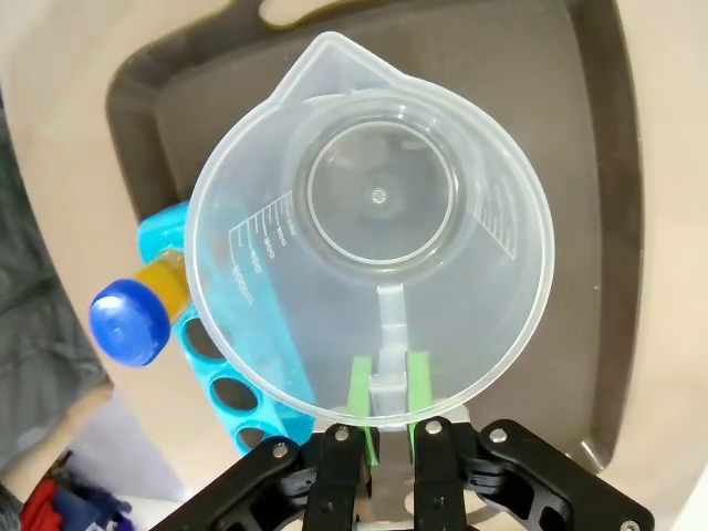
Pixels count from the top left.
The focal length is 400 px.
Operator: Work out how far point 672,354 is from the camera's viewpoint. (in meters)
Robot: 0.256 m.
Operator: Is point 656,105 or point 169,300 the nearer one?
Robot: Point 169,300.
Operator: Point 419,66 closer than 0.44 m to the lens? Yes or no?
Robot: Yes.
Operator: farther from camera: point 607,62 or point 662,217?
Robot: Point 662,217.
Operator: How far does the camera sit from point 563,38, in meters?
Robot: 0.177 m.
